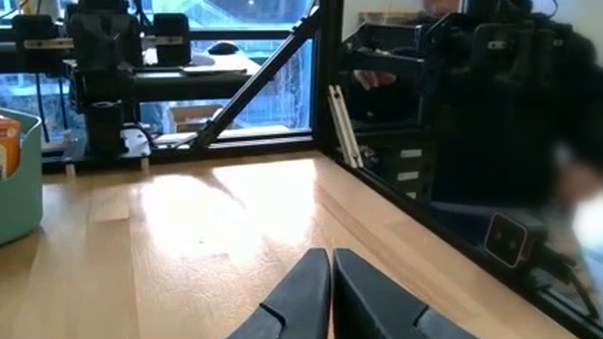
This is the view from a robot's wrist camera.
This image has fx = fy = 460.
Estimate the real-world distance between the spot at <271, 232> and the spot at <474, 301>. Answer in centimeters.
~22.2 cm.

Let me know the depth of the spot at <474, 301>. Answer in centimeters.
~41.2 cm.

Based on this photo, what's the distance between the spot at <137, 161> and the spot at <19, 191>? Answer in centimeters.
~24.8 cm.

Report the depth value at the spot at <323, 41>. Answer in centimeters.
~76.8 cm.

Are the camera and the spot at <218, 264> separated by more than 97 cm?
No.

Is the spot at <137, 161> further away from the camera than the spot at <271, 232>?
Yes.

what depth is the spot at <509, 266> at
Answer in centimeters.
~44.1 cm.

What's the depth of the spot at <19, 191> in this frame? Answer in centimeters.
~46.6 cm.

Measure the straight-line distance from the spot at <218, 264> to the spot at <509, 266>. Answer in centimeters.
~28.0 cm.

